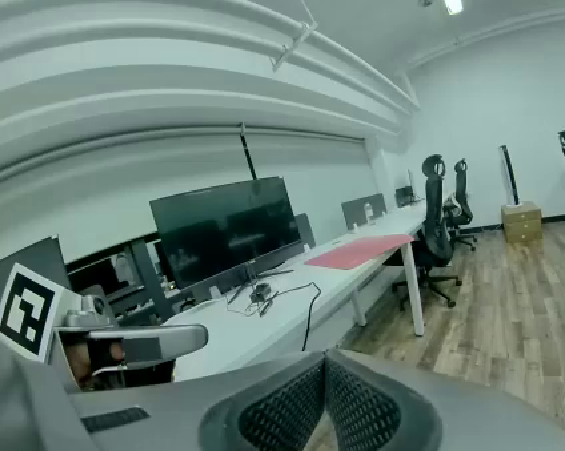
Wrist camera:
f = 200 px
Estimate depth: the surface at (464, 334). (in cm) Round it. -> roughly 82 cm
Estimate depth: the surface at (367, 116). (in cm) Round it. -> roughly 225 cm
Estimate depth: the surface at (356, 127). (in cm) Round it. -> roughly 215 cm
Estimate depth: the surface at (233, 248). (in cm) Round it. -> roughly 87 cm
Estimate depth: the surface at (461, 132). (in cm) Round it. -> roughly 214 cm
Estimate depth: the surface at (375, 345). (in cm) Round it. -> roughly 114 cm
